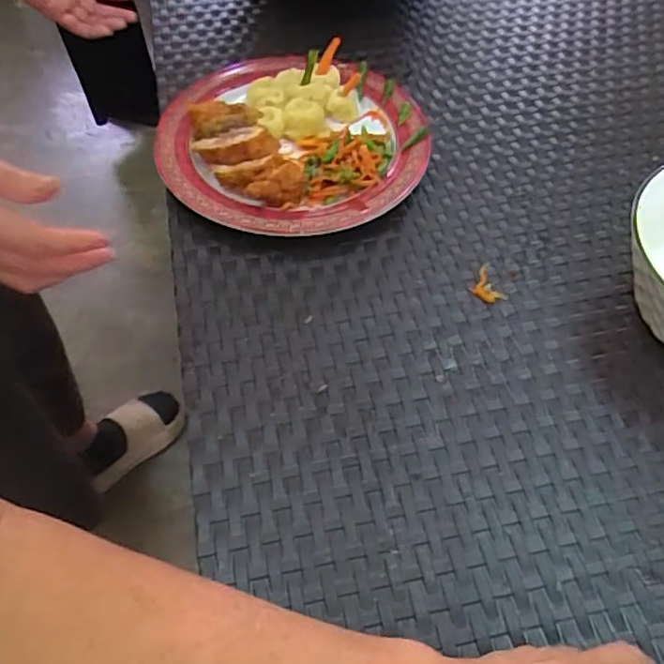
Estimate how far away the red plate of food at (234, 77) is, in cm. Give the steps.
Edges: (154, 144), (432, 144)
Actual span ≈ 25.8 cm
Span in the image = 432 − 154 = 278 px
Focal length ≈ 620 px
Depth = focal length × actual span / span in the image = 620 × 25.8 / 278 = 57.5 cm
